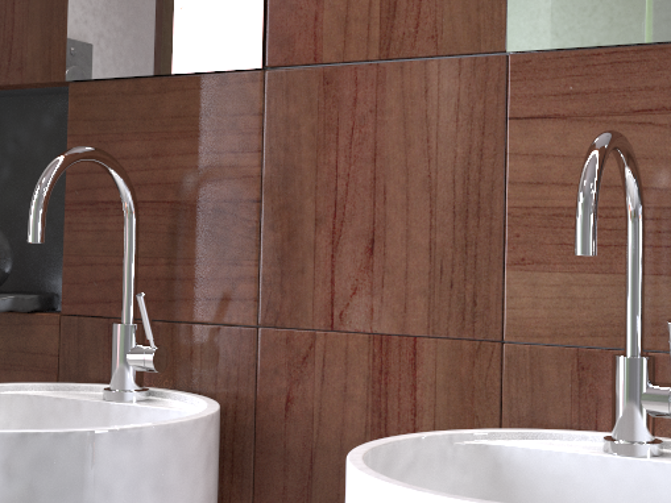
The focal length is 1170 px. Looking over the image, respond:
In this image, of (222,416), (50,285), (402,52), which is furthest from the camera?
(50,285)

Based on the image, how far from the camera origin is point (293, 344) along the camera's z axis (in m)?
1.41

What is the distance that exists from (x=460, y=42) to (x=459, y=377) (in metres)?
0.37

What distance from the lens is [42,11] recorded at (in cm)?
161

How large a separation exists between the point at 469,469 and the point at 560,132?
369 millimetres

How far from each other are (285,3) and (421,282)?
0.39 m

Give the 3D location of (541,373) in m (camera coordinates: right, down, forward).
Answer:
(0.22, 0.13, 1.26)

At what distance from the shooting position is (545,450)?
1.18 metres

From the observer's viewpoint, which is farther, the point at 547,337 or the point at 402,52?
the point at 402,52

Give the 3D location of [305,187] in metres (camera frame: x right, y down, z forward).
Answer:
(-0.04, -0.08, 1.41)

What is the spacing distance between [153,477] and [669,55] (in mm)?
681

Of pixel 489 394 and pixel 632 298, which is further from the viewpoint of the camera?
pixel 489 394

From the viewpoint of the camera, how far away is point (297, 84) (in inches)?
55.6

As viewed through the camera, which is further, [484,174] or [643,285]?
[484,174]

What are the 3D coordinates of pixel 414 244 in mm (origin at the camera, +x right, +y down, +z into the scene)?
(90, -9, 1336)

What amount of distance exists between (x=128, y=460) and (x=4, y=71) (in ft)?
2.34

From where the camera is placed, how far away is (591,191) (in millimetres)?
1014

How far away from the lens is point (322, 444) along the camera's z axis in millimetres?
1389

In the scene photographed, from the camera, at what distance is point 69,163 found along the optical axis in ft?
4.43

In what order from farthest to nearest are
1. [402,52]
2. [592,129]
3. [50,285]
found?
[50,285] > [402,52] > [592,129]

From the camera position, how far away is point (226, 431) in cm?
145

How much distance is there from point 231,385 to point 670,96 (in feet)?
2.05

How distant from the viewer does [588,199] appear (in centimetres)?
101
